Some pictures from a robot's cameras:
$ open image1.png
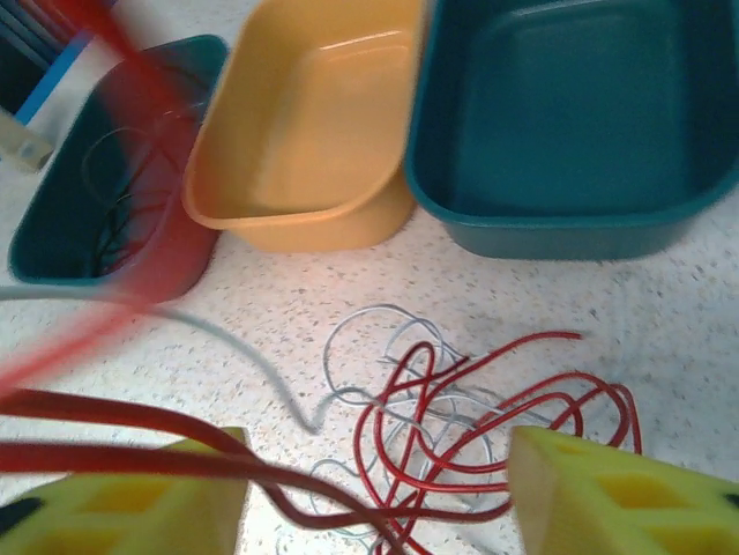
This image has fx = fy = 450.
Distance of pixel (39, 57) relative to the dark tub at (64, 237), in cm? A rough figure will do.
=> 44
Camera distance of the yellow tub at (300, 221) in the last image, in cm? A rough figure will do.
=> 27
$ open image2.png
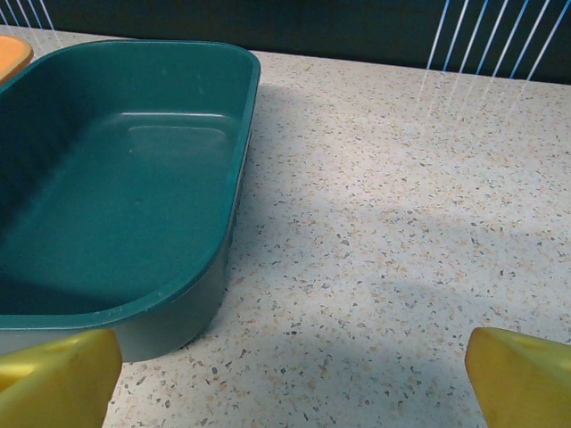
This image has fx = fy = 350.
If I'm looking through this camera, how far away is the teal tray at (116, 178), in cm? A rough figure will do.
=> 26
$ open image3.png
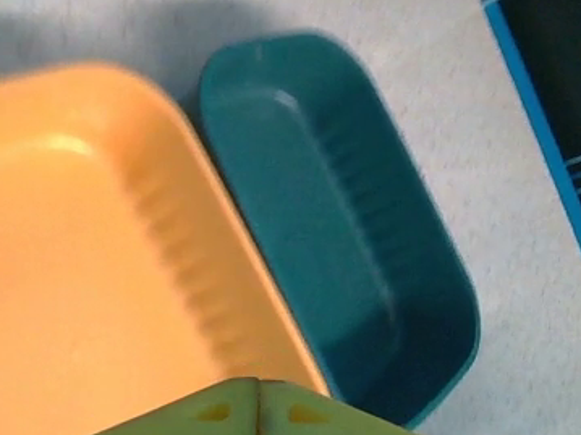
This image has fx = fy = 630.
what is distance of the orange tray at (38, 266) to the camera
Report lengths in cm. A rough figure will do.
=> 31
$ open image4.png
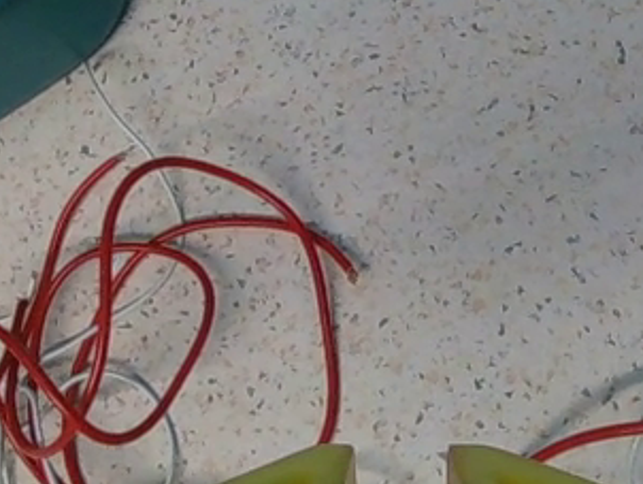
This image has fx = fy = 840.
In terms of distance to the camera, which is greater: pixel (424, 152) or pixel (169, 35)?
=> pixel (169, 35)
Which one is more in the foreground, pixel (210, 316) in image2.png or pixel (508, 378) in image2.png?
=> pixel (508, 378) in image2.png
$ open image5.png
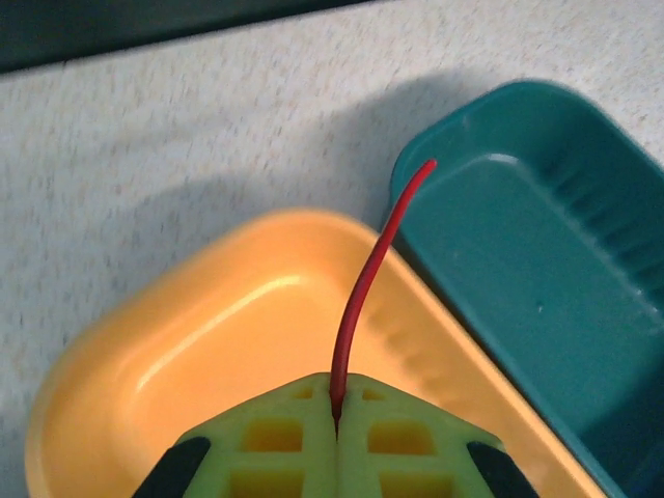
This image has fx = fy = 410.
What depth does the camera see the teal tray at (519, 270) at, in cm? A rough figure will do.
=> 27
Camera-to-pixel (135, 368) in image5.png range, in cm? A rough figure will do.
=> 18
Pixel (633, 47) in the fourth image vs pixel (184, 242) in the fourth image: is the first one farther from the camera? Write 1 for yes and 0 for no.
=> 0
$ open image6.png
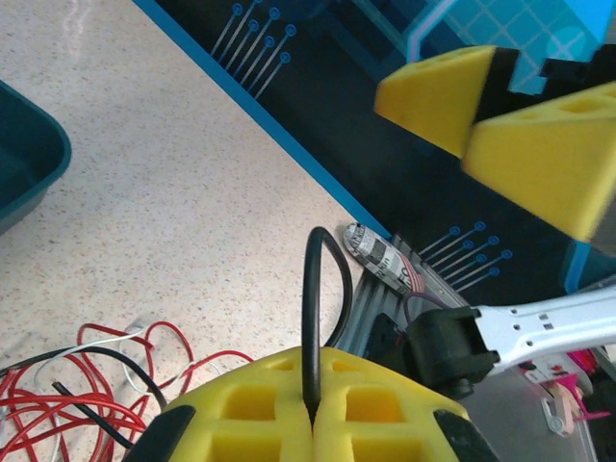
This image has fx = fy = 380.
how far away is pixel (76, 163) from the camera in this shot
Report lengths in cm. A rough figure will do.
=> 38
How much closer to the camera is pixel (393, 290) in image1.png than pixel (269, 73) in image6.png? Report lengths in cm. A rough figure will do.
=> 36
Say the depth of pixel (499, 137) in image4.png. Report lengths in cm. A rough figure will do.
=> 26
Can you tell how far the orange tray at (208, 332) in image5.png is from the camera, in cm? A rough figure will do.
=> 22
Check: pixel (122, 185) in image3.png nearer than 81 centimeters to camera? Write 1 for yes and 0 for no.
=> 1
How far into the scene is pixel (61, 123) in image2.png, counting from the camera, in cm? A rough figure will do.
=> 27
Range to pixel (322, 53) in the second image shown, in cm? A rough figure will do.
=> 42
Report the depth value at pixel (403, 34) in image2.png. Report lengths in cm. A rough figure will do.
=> 39
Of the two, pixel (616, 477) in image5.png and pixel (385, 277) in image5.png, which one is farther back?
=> pixel (616, 477) in image5.png
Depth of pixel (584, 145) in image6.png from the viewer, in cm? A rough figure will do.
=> 9
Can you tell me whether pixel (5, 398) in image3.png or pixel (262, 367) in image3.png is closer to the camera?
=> pixel (5, 398) in image3.png
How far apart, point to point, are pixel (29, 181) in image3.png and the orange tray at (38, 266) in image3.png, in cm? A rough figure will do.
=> 4
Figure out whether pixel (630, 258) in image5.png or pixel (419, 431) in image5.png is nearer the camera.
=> pixel (419, 431) in image5.png
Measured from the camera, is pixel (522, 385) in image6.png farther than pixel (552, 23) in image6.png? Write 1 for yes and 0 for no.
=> 1
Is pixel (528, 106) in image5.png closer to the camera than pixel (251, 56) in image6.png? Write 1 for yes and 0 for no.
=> 1
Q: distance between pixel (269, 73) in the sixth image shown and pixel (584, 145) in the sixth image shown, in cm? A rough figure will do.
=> 63
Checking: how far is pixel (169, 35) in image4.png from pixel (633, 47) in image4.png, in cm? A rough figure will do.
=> 17
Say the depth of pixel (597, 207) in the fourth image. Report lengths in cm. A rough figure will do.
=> 24
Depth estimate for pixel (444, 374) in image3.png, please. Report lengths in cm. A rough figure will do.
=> 41
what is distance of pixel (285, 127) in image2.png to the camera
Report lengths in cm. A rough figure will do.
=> 31
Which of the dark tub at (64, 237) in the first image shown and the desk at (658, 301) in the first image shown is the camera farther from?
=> dark tub
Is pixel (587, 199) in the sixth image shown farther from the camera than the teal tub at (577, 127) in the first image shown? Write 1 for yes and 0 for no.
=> 0
